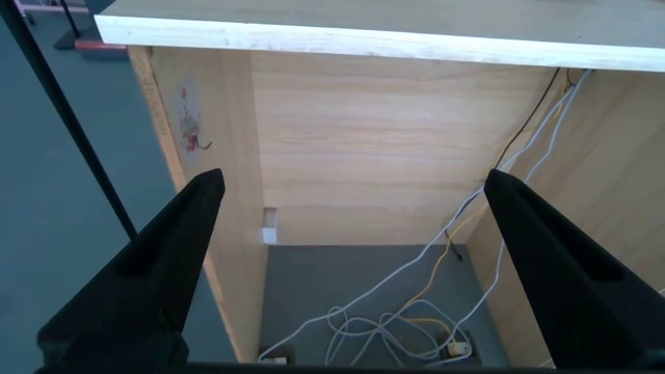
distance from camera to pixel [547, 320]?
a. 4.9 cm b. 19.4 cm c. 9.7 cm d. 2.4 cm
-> c
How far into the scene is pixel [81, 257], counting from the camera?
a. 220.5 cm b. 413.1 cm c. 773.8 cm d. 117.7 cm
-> d
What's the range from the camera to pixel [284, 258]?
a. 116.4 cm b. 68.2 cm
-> a
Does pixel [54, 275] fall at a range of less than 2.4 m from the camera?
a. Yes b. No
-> a
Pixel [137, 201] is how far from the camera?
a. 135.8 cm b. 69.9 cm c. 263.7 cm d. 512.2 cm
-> a
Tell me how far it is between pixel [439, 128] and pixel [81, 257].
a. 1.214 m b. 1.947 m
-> a
